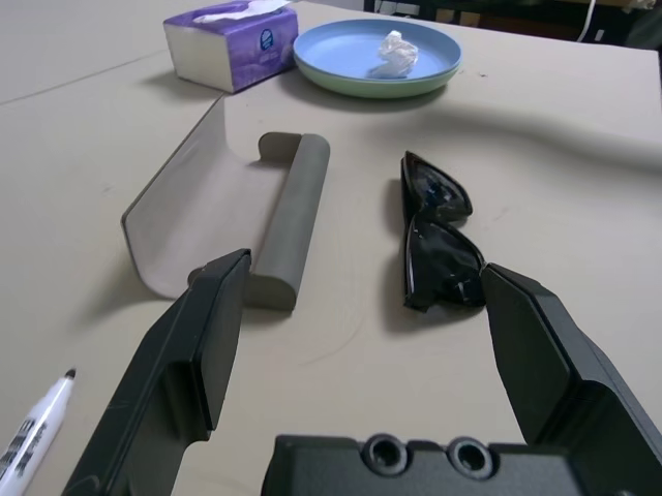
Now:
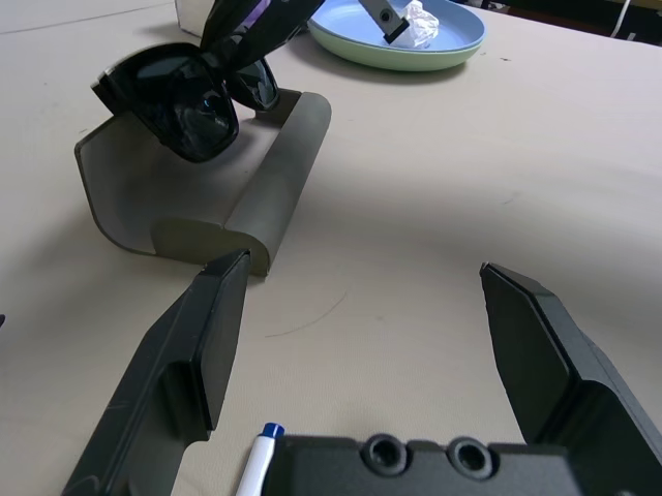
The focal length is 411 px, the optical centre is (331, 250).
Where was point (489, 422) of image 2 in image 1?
[501, 421]
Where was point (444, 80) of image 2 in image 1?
[428, 103]
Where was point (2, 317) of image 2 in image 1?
[73, 371]
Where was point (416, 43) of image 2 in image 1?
[399, 72]
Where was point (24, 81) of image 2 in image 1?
[44, 146]
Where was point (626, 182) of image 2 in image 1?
[603, 187]
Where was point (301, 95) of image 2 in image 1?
[302, 137]
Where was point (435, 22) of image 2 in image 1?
[415, 50]
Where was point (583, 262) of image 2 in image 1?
[571, 268]
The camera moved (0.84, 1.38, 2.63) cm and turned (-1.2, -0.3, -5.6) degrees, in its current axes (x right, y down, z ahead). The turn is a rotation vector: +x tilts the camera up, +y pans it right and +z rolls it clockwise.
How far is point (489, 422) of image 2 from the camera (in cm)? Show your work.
Same point in image 1: (501, 421)
Lens distortion: small
With the camera's turn undone = (501, 421) rotated by (1.2, 0.3, 5.6) degrees = (485, 427)
Parallax in y = 427 − 422 = 5 px, too small to triangulate
Depth by eye ≈ 15.8 cm
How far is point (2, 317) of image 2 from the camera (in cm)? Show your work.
Same point in image 1: (73, 371)
Lens distortion: small
With the camera's turn undone = (73, 371) rotated by (1.2, 0.3, 5.6) degrees = (67, 336)
Parallax in x = 67 − 2 = 65 px
Pixels from centre = 67 − 331 = -264 px
Depth = (focal length × move right − pixels from centre × move ahead) / parallax = (411 × 0.84 − (-264) × 2.63) / 65 = (345.24 − (-694.32)) / 65 = 1039.56 / 65 = 16.0 cm
